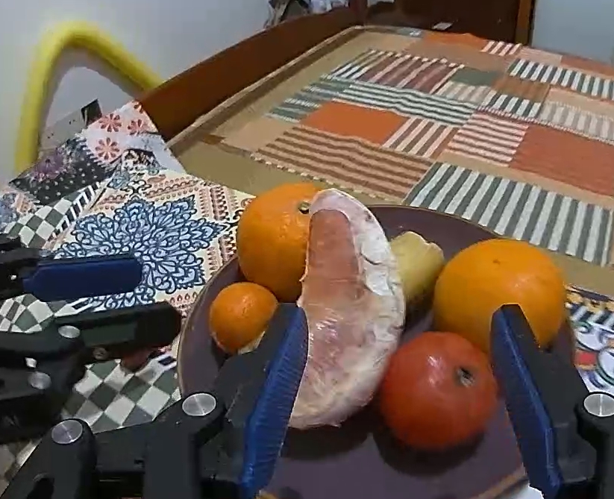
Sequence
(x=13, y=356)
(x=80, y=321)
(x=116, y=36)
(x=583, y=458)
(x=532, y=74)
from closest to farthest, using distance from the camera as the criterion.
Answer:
(x=583, y=458) < (x=13, y=356) < (x=80, y=321) < (x=532, y=74) < (x=116, y=36)

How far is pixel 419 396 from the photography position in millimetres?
163

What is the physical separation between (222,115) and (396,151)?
381 mm

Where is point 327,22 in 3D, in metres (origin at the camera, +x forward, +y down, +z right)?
(1.152, -0.616, 0.037)

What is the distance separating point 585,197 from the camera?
58.3 cm

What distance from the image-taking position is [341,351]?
0.181 metres

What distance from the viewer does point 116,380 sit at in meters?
0.244

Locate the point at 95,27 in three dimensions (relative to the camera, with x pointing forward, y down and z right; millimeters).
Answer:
(1177, -637, -673)

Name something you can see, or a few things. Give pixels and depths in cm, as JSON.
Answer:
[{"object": "tomato", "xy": [439, 390], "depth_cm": 16.1}, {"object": "long pomelo wedge", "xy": [354, 330], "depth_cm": 18.3}, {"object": "dark round plate", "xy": [335, 487], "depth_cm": 17.1}]

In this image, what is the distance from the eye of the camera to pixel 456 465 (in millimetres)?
171

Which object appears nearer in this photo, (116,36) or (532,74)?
(532,74)

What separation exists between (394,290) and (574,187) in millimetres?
560

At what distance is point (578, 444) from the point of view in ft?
0.215

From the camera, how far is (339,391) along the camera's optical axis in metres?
0.173

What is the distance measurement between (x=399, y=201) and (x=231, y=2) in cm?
140.4

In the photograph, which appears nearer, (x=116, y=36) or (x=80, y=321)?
(x=80, y=321)

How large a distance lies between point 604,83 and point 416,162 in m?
0.605

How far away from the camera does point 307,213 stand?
0.764 ft
